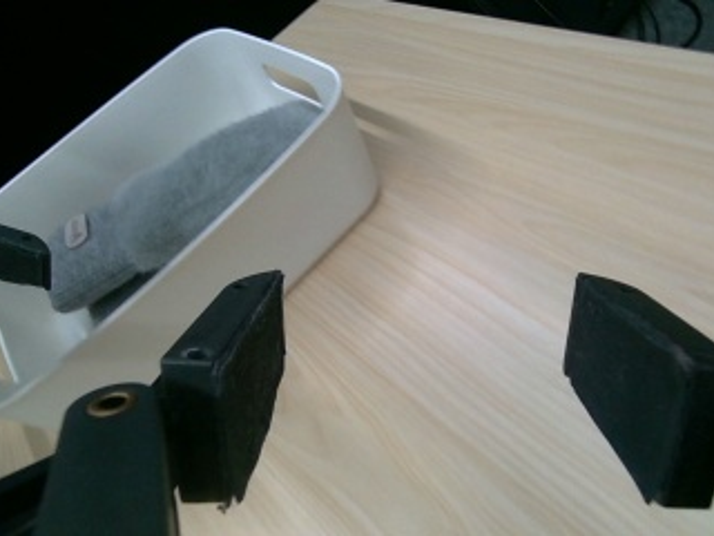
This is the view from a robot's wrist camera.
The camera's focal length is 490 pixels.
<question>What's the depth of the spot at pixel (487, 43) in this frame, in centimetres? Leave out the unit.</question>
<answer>41.9</answer>
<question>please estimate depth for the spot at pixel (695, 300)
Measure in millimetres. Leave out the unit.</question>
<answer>241</answer>
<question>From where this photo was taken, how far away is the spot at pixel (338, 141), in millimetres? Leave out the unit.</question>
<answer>294</answer>
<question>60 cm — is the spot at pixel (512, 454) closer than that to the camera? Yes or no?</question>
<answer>yes</answer>
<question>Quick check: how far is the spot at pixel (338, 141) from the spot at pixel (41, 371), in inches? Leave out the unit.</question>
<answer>10.1</answer>
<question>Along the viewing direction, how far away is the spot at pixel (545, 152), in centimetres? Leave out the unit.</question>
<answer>32.8</answer>
